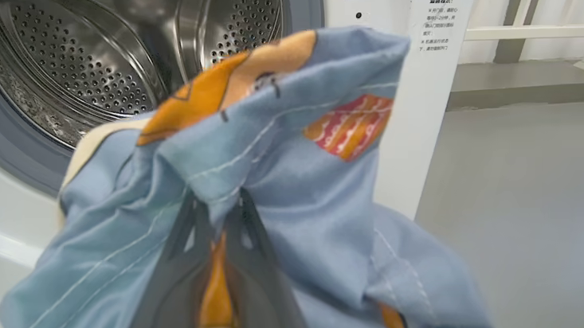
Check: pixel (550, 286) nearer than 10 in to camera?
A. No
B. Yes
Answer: A.
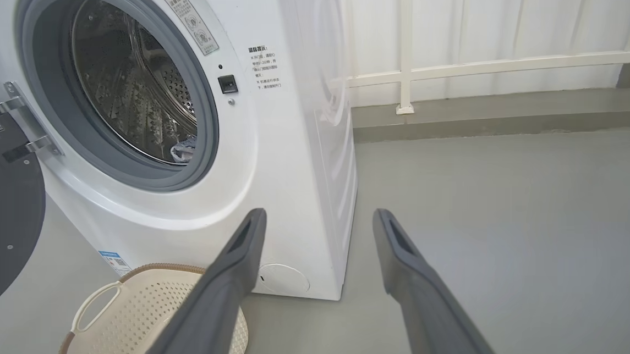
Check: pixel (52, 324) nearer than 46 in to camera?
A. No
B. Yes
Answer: B.
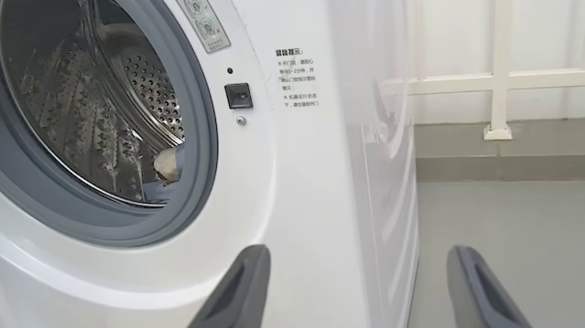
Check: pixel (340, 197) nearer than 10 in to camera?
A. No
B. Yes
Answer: A.
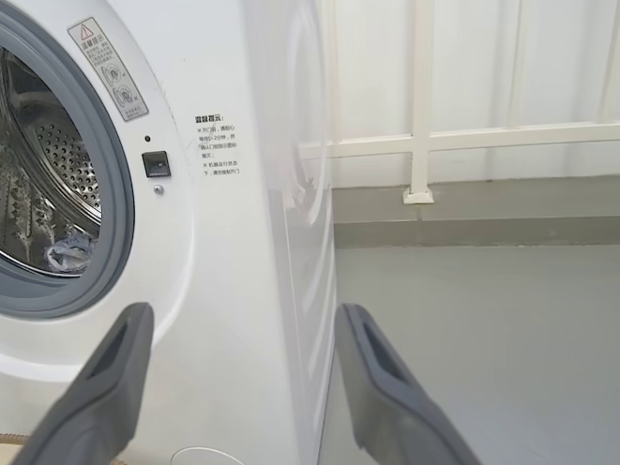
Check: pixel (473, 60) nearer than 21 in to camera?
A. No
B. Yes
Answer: A.
